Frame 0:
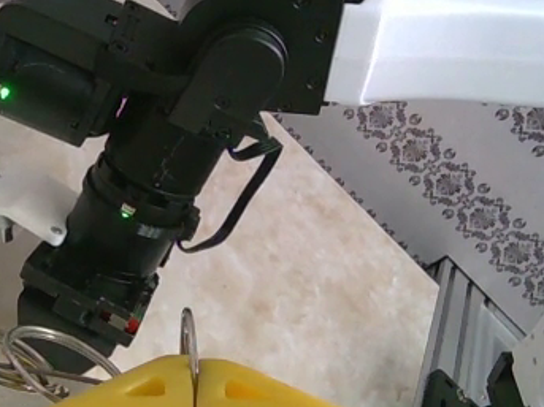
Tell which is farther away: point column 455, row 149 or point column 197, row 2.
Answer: Point column 455, row 149 is more distant.
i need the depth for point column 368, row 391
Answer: That's 58.7 cm.
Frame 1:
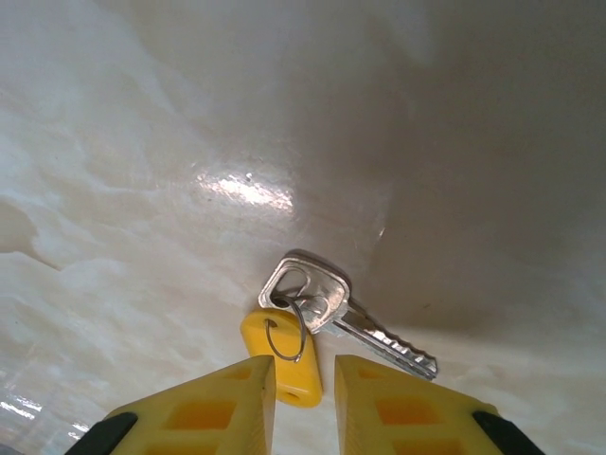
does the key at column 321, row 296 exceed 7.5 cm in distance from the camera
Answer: yes
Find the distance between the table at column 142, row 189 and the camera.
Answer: It's about 9.7 cm away.
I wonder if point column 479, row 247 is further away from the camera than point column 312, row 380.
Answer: no
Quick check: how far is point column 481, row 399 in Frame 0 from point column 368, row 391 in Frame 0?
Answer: The distance is about 18.1 cm.
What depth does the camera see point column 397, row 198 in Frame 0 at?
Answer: Its depth is about 84.1 cm.
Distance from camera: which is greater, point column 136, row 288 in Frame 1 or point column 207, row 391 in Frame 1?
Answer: Point column 136, row 288 in Frame 1 is further away.
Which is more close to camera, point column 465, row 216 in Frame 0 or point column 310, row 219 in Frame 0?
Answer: Point column 310, row 219 in Frame 0, it seems.
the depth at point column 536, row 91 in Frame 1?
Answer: About 5.9 cm from the camera.
